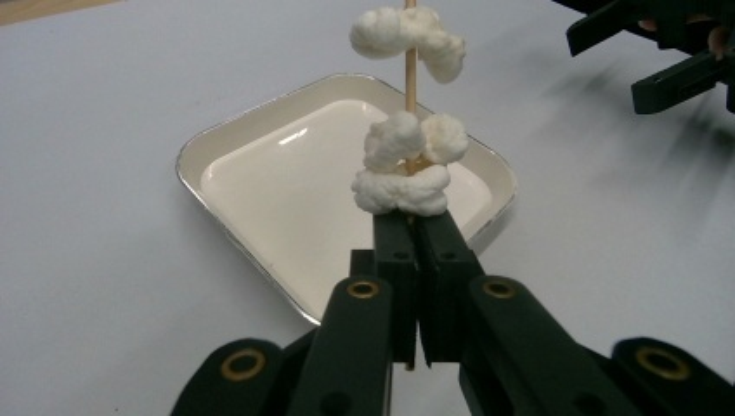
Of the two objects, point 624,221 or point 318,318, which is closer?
point 318,318

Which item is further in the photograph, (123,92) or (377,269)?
(123,92)

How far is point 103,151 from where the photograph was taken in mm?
222

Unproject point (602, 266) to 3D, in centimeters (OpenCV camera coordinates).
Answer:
(12.9, 3.2, 20.6)

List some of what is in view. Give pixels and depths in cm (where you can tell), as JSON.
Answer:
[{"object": "tray", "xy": [278, 182], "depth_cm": 21.8}, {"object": "thin wooden skewer", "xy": [411, 73]}]

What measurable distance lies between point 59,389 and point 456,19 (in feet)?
1.374

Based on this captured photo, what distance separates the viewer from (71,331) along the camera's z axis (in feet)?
0.513

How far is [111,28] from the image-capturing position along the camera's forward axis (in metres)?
0.309

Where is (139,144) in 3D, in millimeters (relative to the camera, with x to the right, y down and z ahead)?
(-140, -39, 229)

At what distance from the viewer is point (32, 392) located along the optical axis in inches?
5.57

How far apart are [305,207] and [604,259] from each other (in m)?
0.169

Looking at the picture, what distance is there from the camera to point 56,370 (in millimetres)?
147

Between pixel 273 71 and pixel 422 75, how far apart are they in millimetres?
121

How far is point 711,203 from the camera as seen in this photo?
24.7cm

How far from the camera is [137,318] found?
0.163m

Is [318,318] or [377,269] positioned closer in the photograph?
[377,269]

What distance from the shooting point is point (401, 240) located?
0.272 ft

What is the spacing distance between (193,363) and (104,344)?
38mm
